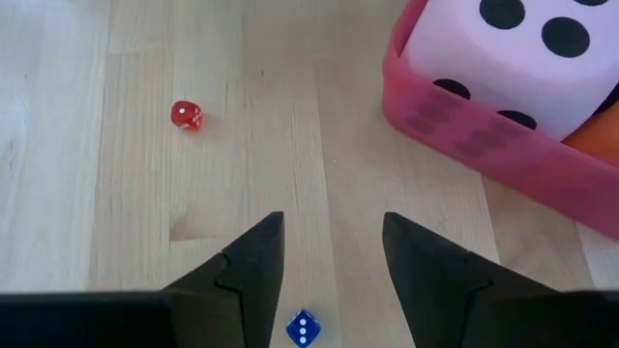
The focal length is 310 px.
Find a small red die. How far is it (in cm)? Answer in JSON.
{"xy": [186, 115], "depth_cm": 19.0}
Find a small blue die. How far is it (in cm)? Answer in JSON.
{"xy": [302, 330], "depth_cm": 16.1}
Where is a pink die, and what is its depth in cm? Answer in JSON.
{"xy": [522, 58], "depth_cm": 12.2}
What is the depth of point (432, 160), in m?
0.192
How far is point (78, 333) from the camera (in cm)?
3.5
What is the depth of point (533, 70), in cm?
12.1
